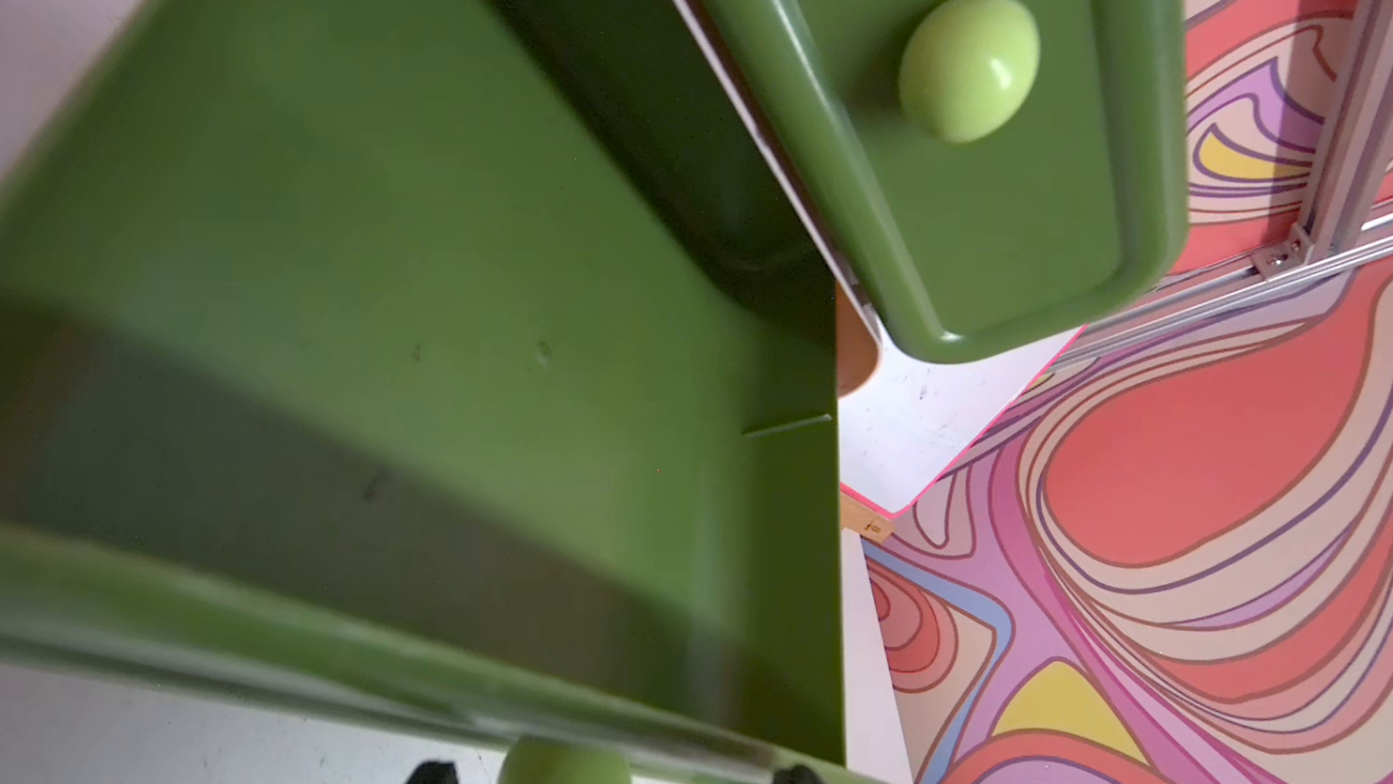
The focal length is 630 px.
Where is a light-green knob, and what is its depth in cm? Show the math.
Location: (977, 49)
Edge pixels: (914, 32), (1026, 96)
Size in pixels = √((1026 - 914)² + (96 - 32)²) = 129 px
Real size ≈ 2.3 cm
Distance from the camera = focal length · real size / size in pixels = 630 · 2.3 / 129 = 11.2 cm
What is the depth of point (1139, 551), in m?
0.586
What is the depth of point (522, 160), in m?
0.157
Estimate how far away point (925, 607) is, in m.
0.684
